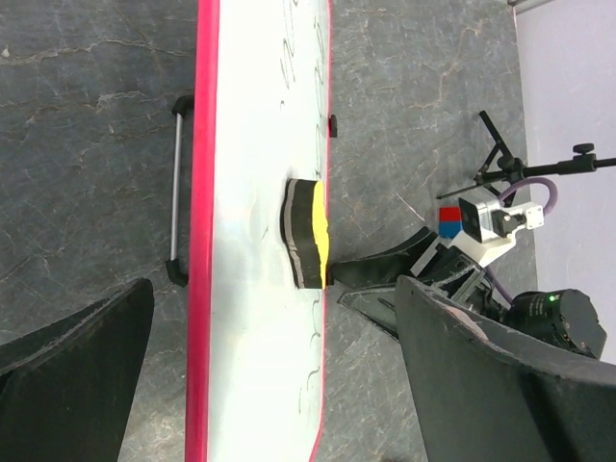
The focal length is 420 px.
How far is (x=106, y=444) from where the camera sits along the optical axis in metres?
0.103

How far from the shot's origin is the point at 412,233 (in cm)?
55.2

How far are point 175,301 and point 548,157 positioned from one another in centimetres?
75.1

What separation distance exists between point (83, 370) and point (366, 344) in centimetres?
42.9

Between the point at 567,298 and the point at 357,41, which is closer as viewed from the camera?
the point at 567,298

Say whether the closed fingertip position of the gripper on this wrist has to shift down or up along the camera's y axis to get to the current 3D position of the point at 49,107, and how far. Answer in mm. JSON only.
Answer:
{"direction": "up", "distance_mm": 106}

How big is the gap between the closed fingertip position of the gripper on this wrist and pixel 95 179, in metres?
0.214

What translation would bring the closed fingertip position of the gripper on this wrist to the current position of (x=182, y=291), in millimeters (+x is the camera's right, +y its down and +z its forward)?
(-92, 31, 192)

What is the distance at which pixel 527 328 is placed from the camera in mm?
392

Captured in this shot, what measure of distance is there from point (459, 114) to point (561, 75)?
28.3 cm

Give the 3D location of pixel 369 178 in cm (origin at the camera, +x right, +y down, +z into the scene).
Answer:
(7.1, -6.2, 49.7)

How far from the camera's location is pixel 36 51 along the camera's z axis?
271mm

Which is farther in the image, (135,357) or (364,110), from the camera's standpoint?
(364,110)

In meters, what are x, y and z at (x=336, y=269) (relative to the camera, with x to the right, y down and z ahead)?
(0.029, 0.041, 0.449)

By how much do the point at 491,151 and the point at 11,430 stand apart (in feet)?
2.245

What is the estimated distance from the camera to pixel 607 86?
0.726 meters

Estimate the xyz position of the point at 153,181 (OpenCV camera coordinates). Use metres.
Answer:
(-0.124, -0.040, 0.326)

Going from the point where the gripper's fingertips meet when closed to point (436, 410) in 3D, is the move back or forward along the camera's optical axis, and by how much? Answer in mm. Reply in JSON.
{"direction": "back", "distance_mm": 37}

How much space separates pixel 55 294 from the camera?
27.8 cm

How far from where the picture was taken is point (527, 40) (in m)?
0.795

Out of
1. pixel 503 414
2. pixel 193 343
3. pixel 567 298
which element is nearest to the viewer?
pixel 503 414

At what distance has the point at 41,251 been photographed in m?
0.273

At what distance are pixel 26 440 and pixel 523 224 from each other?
0.417 m

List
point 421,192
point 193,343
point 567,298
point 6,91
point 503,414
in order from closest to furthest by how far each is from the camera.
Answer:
1. point 503,414
2. point 193,343
3. point 6,91
4. point 567,298
5. point 421,192

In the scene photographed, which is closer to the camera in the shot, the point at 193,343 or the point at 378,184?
the point at 193,343

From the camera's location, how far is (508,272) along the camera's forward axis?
2.420 feet

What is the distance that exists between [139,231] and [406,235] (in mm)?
343
